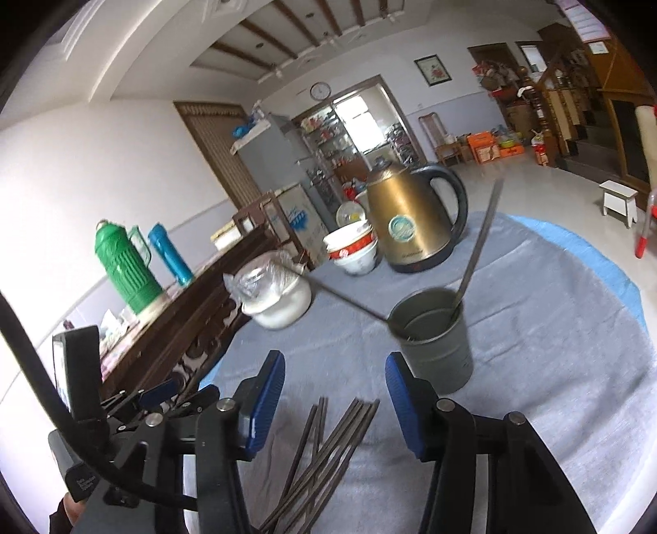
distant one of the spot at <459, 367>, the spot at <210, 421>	The spot at <459, 367>.
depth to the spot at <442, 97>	3.1 meters.
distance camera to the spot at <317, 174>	3.1 meters.
